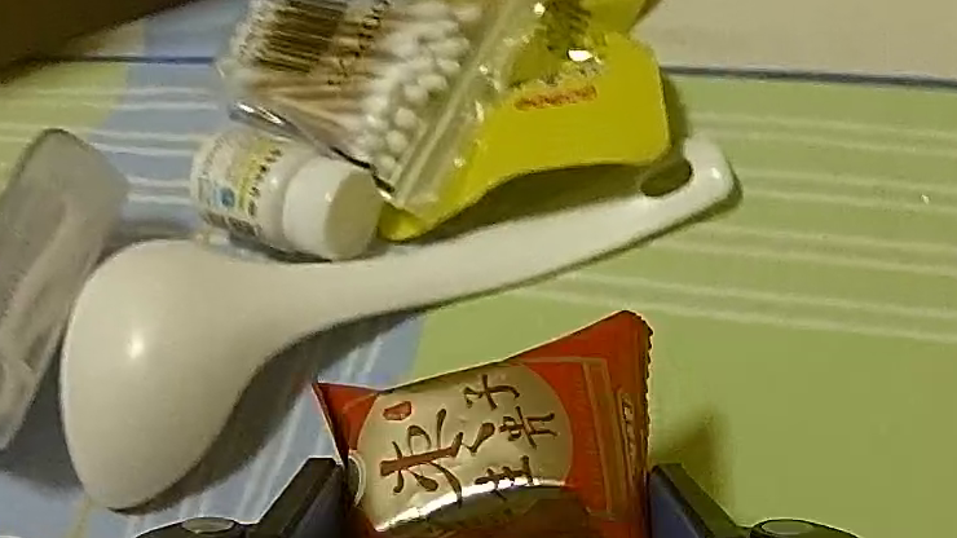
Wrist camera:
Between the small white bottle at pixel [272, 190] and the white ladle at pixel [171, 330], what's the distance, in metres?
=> Looks like 0.044 metres.
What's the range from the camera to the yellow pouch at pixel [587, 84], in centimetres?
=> Looks like 24.2 centimetres.
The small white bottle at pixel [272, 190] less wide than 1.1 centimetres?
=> no
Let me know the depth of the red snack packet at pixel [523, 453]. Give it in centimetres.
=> About 13.3 centimetres.
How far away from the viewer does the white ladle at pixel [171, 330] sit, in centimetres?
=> Roughly 22.1 centimetres.
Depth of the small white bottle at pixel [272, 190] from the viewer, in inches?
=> About 9.5 inches from the camera.
